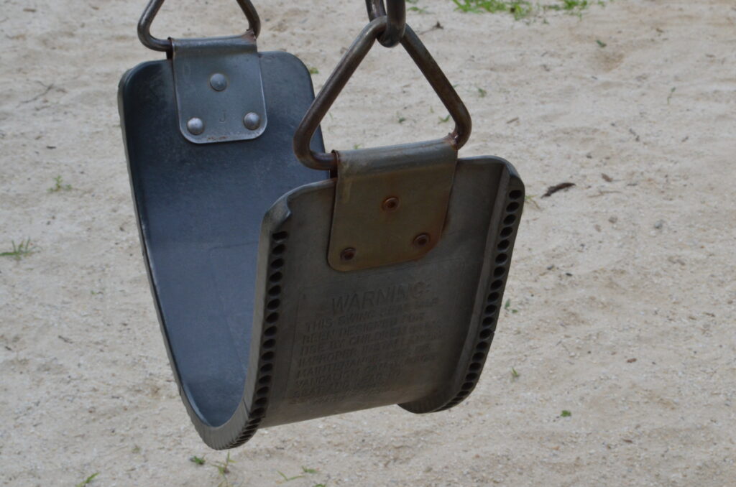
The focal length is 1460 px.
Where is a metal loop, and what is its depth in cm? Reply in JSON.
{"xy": [351, 68], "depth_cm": 77.6}
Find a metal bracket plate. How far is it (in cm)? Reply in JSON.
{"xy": [389, 203], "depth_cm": 81.5}
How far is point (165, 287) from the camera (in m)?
1.165
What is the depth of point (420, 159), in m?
0.803
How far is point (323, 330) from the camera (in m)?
0.861
